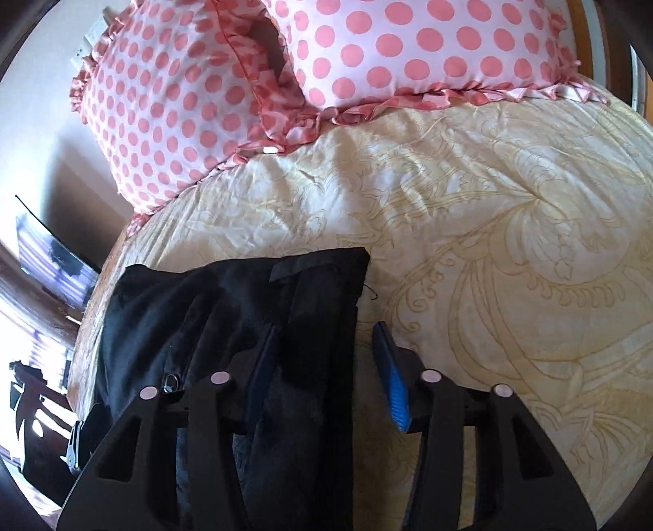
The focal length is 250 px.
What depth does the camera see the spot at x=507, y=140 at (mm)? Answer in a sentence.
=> The camera sees the spot at x=507, y=140 at a depth of 166 millimeters.
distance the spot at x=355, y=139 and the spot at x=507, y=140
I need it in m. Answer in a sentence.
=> The segment joining the spot at x=355, y=139 and the spot at x=507, y=140 has a length of 0.156 meters.
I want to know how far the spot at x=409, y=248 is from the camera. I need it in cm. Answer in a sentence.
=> Looking through the camera, the spot at x=409, y=248 is about 16.3 centimeters away.
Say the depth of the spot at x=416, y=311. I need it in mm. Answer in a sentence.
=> From where the picture was taken, the spot at x=416, y=311 is about 141 millimeters away.
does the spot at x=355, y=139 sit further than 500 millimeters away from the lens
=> No.
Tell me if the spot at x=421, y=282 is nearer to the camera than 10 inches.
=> Yes.
